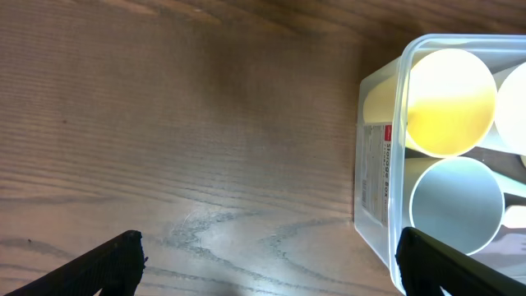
Question: Move the jaws to point at the container @ [499, 49]: how far each way (cm)?
Answer: right: 16.8, up: 5.3

Question: For a straight-on approach to the yellow cup @ [452, 94], what lateral and vertical repositioning does the gripper need first (cm)?
Answer: right: 15.4, up: 1.6

Question: Please estimate how far the container @ [499, 49] lies ahead of the gripper tips along its pointing axis. Measure in cm. Number only.
Answer: 13.1

Question: Please find the distance between the label @ [375, 144] and the gripper's fingertips. Measure in cm. Number only.
Answer: 15.9

